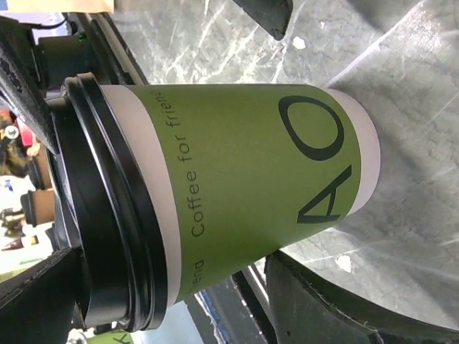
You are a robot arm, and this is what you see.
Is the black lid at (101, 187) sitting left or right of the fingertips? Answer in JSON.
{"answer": "left"}

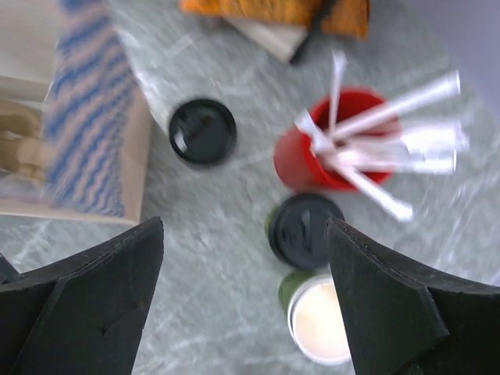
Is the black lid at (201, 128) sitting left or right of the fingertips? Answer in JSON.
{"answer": "left"}

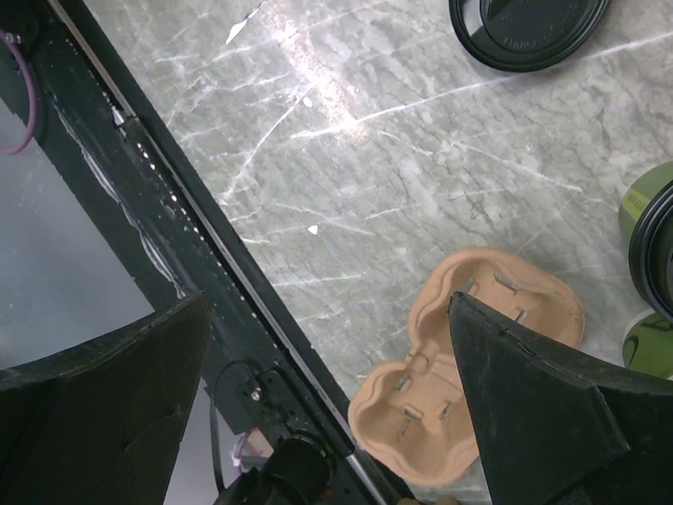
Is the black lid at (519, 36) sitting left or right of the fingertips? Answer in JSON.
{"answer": "right"}

